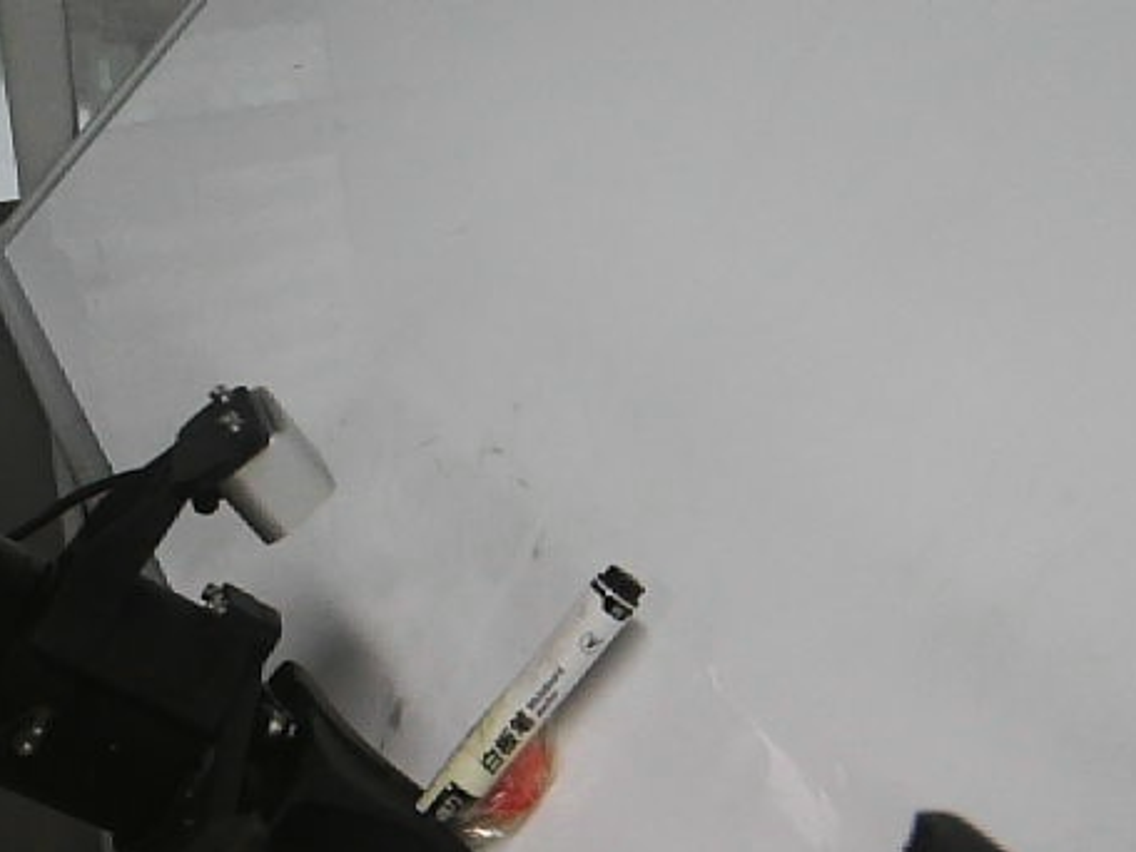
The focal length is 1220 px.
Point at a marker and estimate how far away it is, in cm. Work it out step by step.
Location: (606, 604)
Edges: (434, 816), (632, 575)
Apparent size = sqrt((632 - 434)^2 + (816 - 575)^2) = 312 px
True size: about 9.4 cm
Distance from the camera = focal length * true size / apparent size = 1220 * 9.4 / 312 = 36.8 cm
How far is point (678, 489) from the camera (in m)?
0.387
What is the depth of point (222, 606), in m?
0.319
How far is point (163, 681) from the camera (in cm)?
29.7
